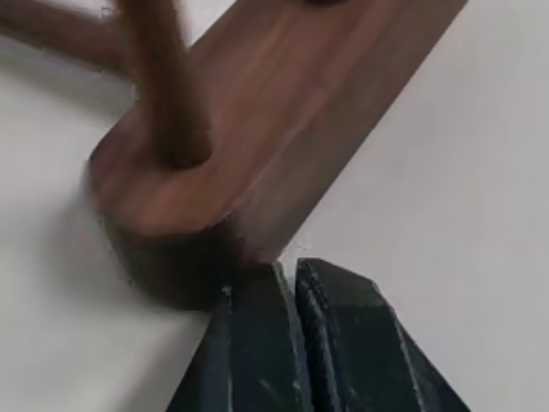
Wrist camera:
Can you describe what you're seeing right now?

I see a brown wooden piece with a rounded end and round rods on a plain pale surface, with my two dark gripper fingers close together next to it.

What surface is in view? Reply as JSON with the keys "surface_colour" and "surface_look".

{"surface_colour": "off-white", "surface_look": "plain and smooth"}

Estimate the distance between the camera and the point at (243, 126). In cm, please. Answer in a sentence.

It's about 9.9 cm away.

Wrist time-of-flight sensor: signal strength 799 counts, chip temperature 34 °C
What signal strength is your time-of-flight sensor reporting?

799 counts

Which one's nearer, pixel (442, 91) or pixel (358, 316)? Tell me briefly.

Looks like pixel (358, 316).

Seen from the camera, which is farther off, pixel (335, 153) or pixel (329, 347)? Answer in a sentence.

Pixel (335, 153), it's more distant.

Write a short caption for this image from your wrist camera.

Dark gripper fingers beside a brown wooden object with round pegs.

